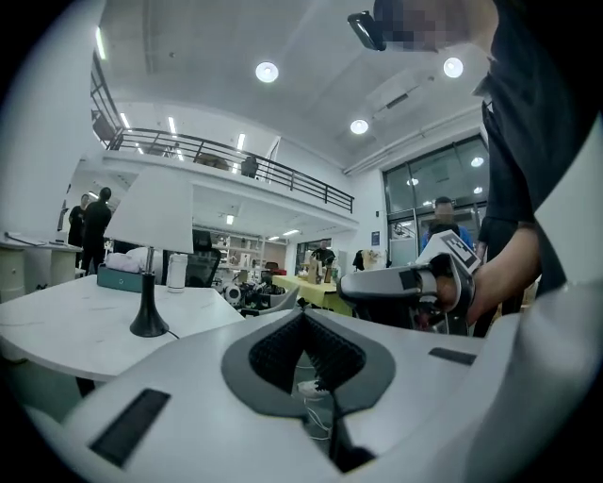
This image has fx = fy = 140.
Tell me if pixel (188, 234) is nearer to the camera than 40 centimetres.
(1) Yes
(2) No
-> (1) Yes
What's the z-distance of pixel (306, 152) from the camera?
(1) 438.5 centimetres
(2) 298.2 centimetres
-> (1) 438.5 centimetres
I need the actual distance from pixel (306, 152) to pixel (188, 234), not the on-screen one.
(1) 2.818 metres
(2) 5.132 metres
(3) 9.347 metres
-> (2) 5.132 metres
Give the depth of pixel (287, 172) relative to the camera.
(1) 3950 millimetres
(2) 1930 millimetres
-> (1) 3950 millimetres
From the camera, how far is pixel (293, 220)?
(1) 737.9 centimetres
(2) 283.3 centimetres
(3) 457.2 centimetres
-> (3) 457.2 centimetres
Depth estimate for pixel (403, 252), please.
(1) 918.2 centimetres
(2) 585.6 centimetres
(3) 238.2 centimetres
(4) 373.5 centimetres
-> (4) 373.5 centimetres
